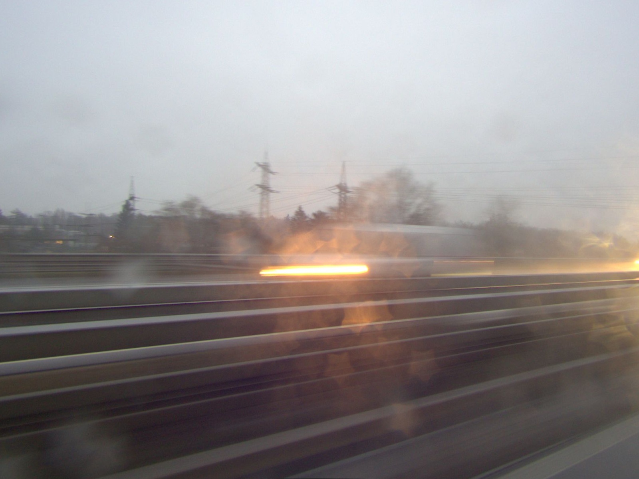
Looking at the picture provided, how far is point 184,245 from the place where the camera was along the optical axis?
18982mm

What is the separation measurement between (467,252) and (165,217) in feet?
188

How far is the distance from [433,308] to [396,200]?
44199 mm

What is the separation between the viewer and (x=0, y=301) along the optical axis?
305 cm

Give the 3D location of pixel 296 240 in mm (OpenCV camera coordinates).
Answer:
(-1327, 58, 22616)

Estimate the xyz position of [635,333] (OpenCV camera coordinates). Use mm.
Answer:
(4907, 1406, 6065)

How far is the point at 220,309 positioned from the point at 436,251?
6.55 m

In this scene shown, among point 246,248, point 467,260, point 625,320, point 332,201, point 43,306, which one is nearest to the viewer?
point 43,306

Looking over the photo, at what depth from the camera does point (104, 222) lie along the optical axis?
1770 cm

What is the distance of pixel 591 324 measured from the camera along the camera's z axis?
4.87 metres

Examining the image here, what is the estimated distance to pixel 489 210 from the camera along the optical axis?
3389 centimetres

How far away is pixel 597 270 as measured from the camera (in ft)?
25.7

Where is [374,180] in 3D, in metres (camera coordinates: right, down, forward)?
(6.80, -7.05, 48.69)

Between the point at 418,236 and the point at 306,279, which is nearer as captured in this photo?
the point at 306,279

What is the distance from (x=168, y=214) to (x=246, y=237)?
44717 millimetres

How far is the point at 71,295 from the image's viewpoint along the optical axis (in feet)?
10.8

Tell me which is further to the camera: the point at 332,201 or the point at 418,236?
the point at 332,201

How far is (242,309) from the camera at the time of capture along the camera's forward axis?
4376mm

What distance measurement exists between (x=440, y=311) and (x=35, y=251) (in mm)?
14900

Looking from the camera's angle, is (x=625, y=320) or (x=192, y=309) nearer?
(x=192, y=309)

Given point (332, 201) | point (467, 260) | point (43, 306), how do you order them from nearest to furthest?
point (43, 306) < point (467, 260) < point (332, 201)

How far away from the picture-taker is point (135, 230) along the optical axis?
18.1m

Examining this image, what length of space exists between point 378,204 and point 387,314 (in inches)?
1696
